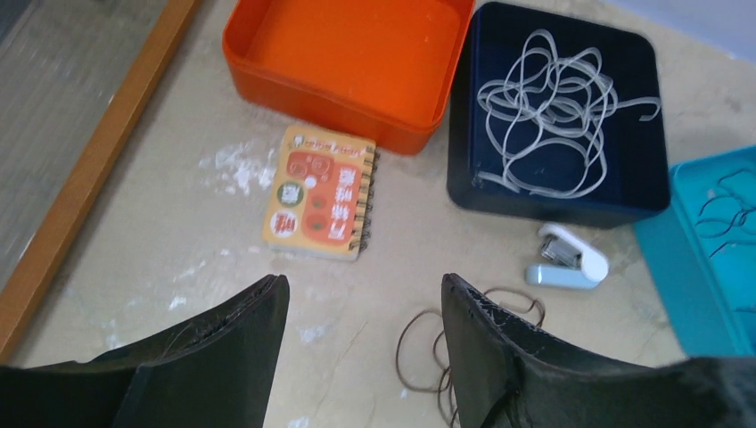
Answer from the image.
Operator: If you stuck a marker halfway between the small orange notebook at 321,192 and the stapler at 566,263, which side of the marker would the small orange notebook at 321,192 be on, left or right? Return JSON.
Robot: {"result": "left"}
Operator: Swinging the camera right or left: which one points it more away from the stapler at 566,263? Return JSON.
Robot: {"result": "left"}
